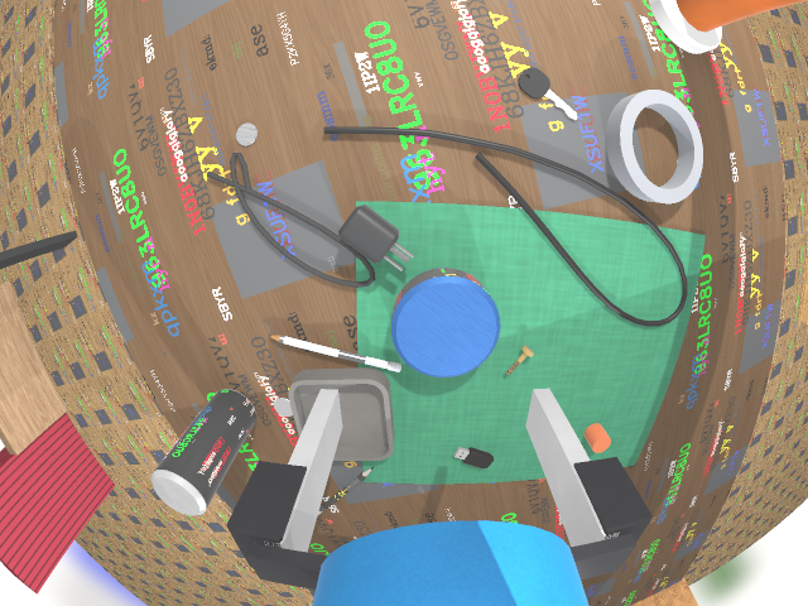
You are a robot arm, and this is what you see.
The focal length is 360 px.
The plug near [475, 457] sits 21 centimeters from the gripper's fingertips.
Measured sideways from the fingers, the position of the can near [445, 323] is 1 centimeter right.
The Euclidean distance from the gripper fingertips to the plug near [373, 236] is 13 centimeters.
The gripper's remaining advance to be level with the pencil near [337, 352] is 13 centimeters.
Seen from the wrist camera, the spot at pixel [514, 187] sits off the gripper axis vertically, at 11 centimeters up.
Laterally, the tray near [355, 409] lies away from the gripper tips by 7 centimeters left.
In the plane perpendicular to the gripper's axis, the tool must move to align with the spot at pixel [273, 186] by 13 centimeters left and 11 centimeters up.
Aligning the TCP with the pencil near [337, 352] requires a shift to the left.
